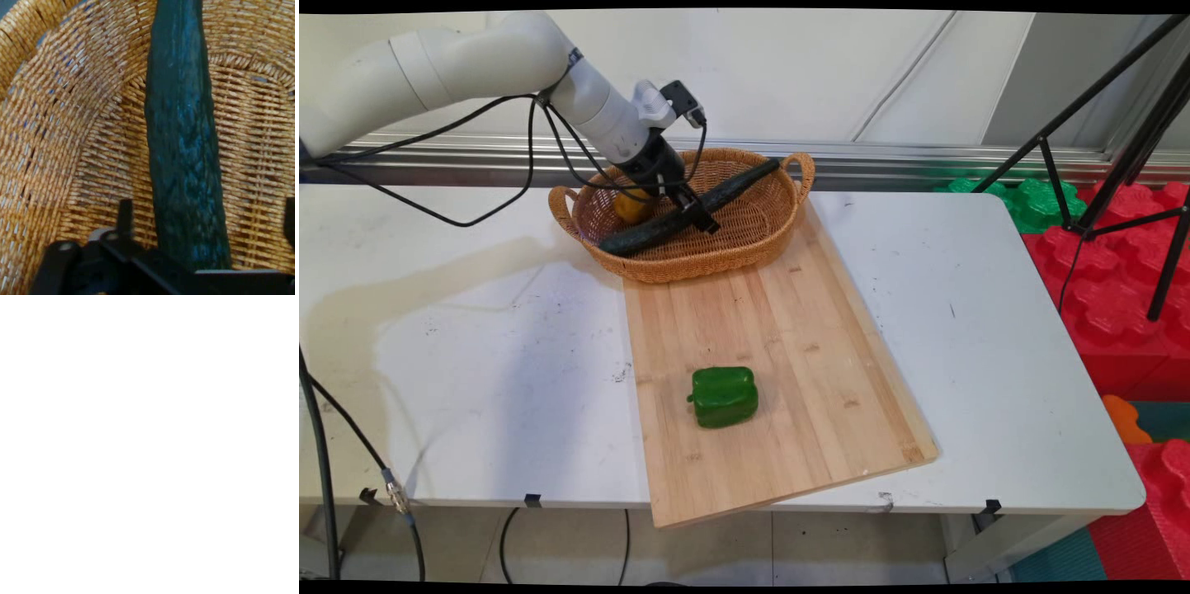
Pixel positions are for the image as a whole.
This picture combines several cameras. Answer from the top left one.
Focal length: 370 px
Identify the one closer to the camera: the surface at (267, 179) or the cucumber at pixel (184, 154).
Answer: The cucumber at pixel (184, 154) is the nearer one.
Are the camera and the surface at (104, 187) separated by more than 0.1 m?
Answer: yes
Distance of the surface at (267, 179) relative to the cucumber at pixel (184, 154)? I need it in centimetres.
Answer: The distance is about 8.1 cm.
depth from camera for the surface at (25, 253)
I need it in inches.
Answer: Estimated at 8.4 in.
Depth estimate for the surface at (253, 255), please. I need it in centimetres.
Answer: 21.6 cm.
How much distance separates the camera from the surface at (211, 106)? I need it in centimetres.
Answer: Its depth is about 17.9 cm.
